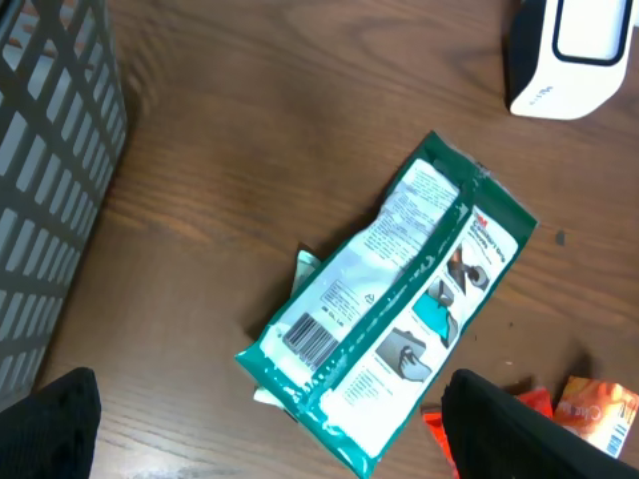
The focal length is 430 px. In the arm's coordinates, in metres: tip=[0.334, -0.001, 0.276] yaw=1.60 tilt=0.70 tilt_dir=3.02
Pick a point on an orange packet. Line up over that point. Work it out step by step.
Orange packet: pixel (598, 409)
Spot straight below the gripper: (224, 354)
Offset right in the image ≈ 0.304 m
Offset up in the image ≈ -0.042 m
Image right, in the arm's axes = (cos(yaw), sin(yaw)) = (cos(1.60), sin(1.60)) = (-0.029, 1.000)
Image up, in the arm's axes = (-sin(yaw), cos(yaw)) = (-1.000, -0.029)
Move = offset right * image right + offset up * image up = 0.304 * (-0.029, 1.000) + (-0.042) * (-1.000, -0.029) = (0.033, 0.305) m
Goal = tip + move = (0.334, -0.001) + (0.033, 0.305) = (0.367, 0.304) m
Distance to move = sqrt(0.033^2 + 0.305^2) = 0.307 m
Lined up to begin with (within 0.02 m)? 0.307 >= 0.02, so no
